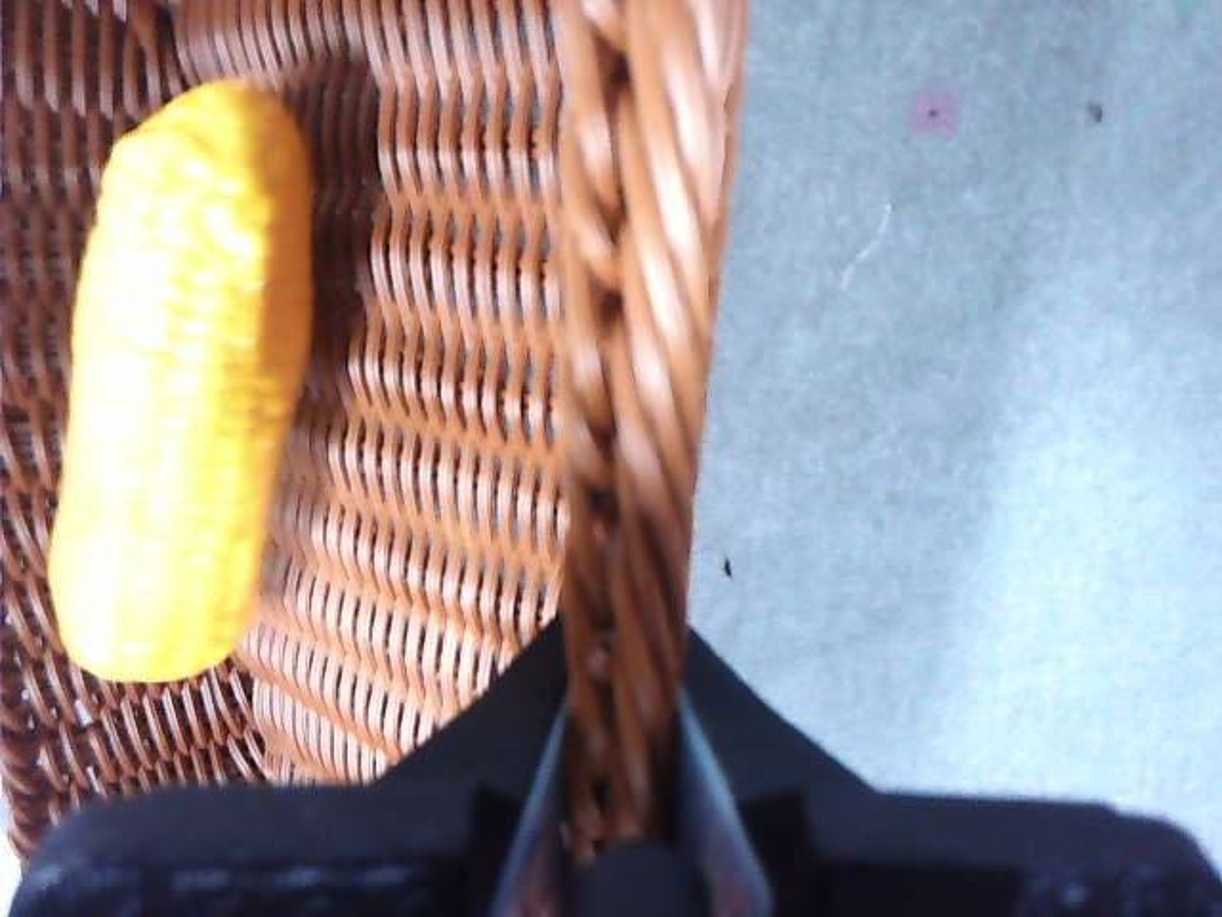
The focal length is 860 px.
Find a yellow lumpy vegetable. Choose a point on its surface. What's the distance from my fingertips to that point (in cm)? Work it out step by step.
Where the fingertips would meet: pixel (625, 622), depth ≈ 13.4 cm
Yellow lumpy vegetable: pixel (193, 295), depth ≈ 16.6 cm
Forward = object depth - fingertip depth = 16.6 - 13.4 = 3.2 cm
Right of the fingertips ≈ -8.3 cm
Down from the fingertips ≈ -5.7 cm
Straight-line distance = √(forward² + right² + down²) = √(3.2² + (-8.3)² + (-5.7)²) = 10.6 cm
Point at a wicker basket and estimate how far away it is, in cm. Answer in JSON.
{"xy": [516, 335], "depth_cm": 15.9}
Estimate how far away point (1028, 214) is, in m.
0.223
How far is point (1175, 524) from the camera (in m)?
0.223
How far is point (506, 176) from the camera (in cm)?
15.5
